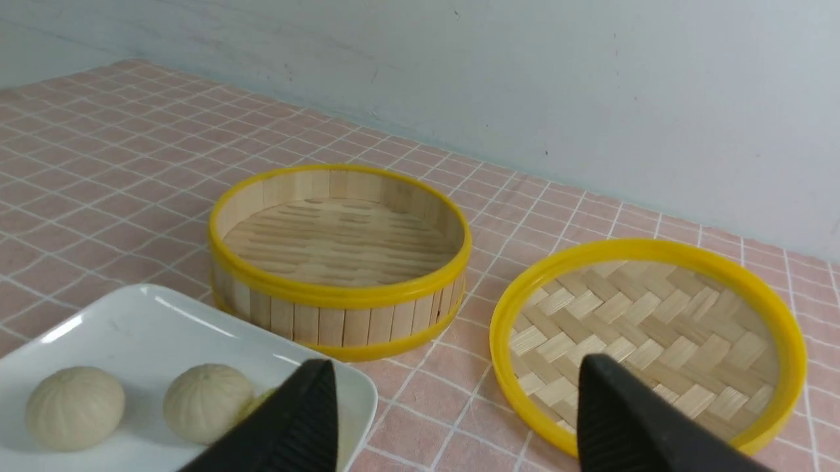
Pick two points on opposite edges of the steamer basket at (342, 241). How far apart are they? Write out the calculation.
Physical size: about 20.2 cm
Opposite edges: (209, 242), (464, 280)
Apparent size = sqrt((464 - 209)^2 + (280 - 242)^2) = 258 px
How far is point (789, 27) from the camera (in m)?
0.608
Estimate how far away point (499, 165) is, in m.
0.824
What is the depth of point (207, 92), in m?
0.932
